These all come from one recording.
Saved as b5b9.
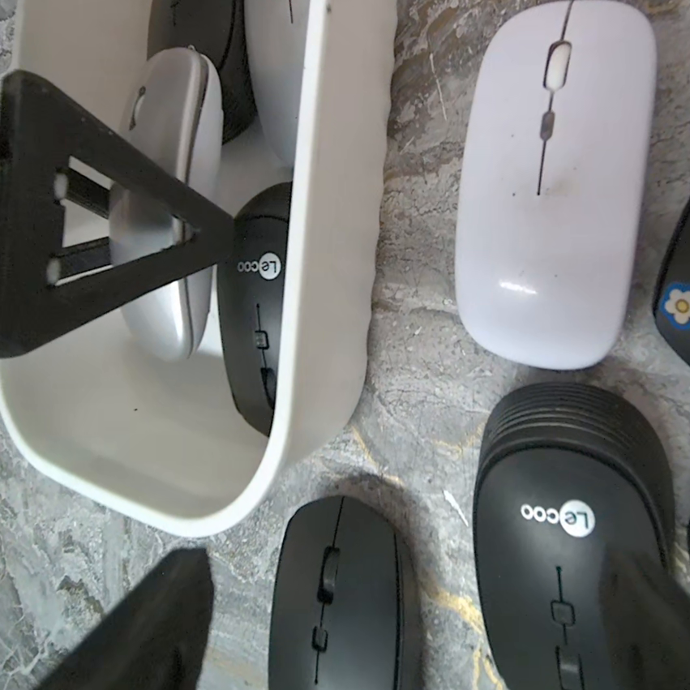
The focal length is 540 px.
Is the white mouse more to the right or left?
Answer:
left
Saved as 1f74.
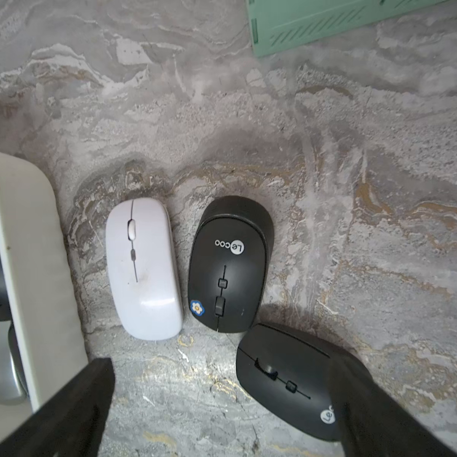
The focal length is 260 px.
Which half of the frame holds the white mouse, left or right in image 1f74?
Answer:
left
